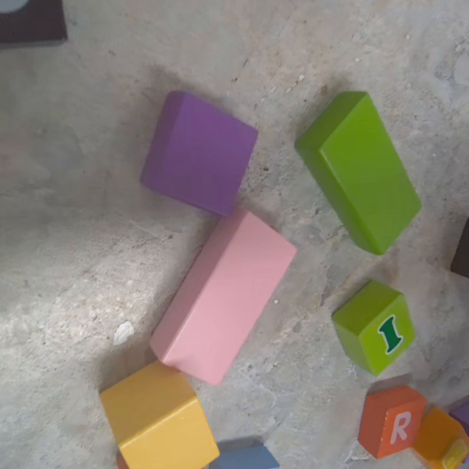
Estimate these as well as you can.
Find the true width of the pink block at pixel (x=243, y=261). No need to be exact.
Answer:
3 centimeters.
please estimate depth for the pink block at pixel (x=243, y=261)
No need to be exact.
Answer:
15 centimeters.
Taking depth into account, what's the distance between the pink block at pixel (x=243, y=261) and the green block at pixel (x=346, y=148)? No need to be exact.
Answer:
6 centimeters.
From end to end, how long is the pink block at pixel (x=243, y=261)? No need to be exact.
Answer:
6 centimeters.
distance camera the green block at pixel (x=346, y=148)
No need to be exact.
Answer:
16 centimeters.
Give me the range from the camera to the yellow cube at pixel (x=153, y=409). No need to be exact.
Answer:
14 centimeters.
